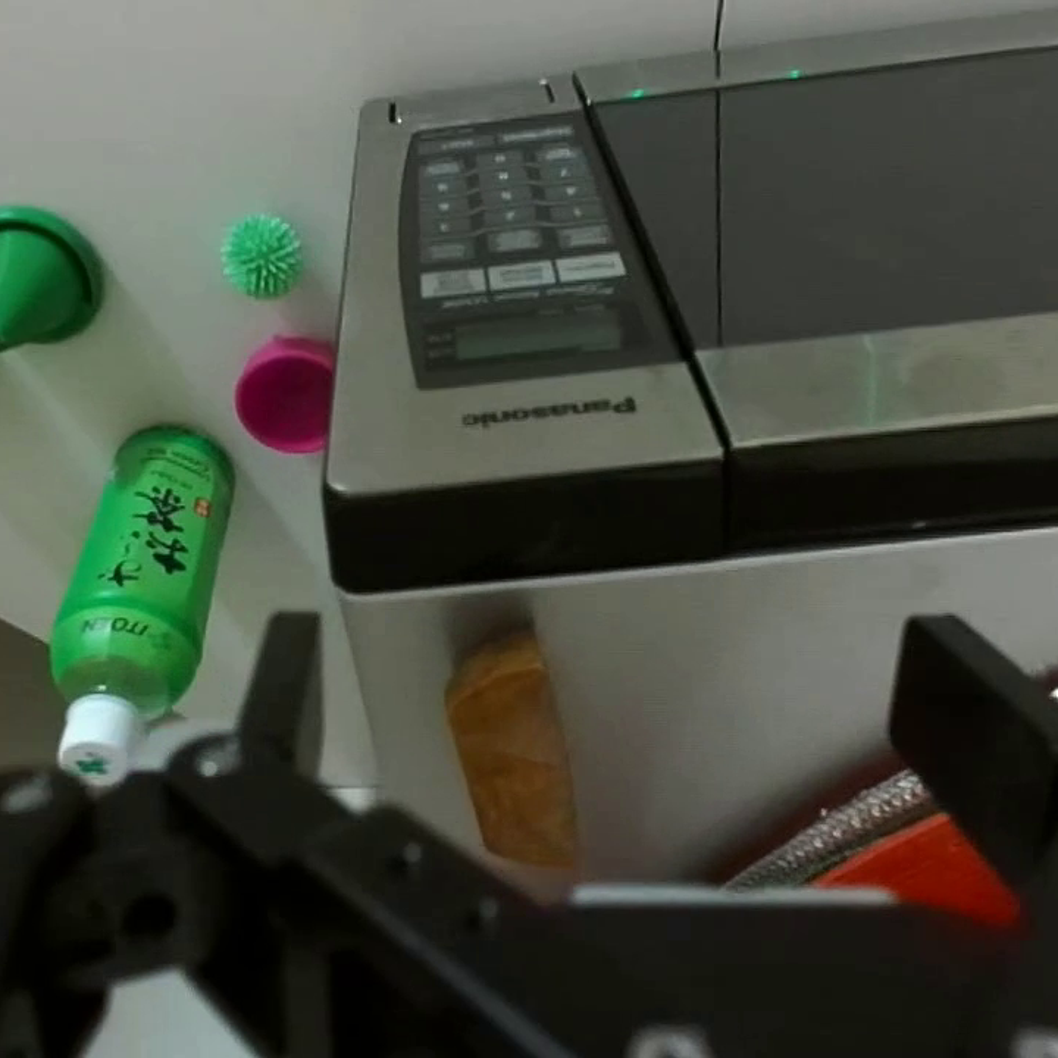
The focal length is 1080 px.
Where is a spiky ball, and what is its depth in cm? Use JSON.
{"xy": [262, 256], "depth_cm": 50.0}
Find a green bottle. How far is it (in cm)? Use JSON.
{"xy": [152, 545], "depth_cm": 51.0}
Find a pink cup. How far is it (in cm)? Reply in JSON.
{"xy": [284, 396], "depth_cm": 54.1}
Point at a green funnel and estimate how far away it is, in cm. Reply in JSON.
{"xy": [27, 279], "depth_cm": 49.7}
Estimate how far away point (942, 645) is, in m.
0.147
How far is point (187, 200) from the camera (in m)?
0.507
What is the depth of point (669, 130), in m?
0.379
